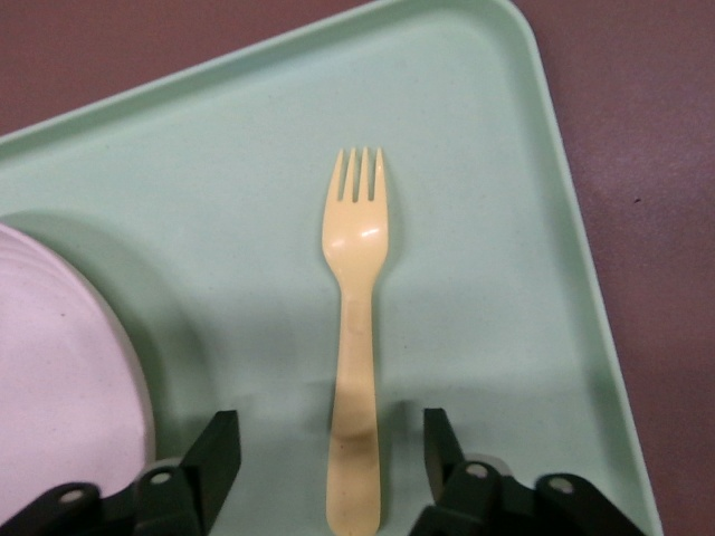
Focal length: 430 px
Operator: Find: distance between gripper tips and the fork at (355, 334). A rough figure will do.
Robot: Looks like 4 centimeters.
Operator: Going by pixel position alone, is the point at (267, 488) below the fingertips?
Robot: Yes.
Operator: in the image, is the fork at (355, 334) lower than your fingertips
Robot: No.
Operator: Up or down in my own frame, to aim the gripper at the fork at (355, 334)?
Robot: Move the gripper up.
